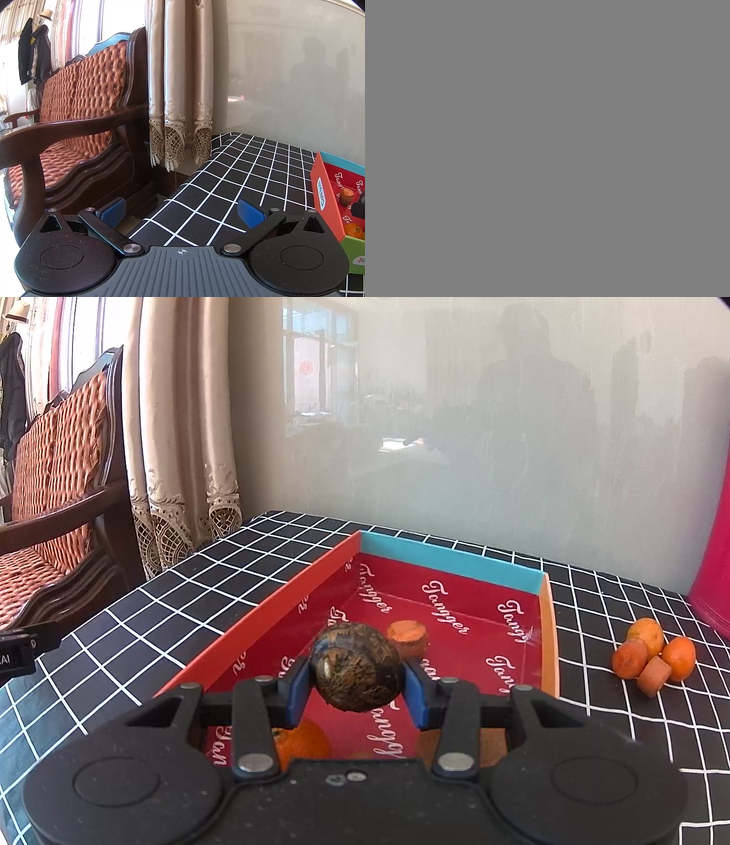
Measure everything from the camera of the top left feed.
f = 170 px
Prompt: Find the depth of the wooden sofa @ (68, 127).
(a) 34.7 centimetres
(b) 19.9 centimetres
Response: a

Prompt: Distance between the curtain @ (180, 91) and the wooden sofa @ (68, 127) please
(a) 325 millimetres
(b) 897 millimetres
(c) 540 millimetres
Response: a

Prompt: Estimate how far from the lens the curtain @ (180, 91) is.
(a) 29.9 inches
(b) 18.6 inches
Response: b

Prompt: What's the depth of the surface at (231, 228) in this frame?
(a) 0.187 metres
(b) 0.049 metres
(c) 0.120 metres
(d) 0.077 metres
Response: a

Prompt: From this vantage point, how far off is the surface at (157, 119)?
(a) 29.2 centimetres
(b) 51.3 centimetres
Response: b

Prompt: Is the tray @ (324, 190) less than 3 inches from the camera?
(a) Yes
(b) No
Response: b

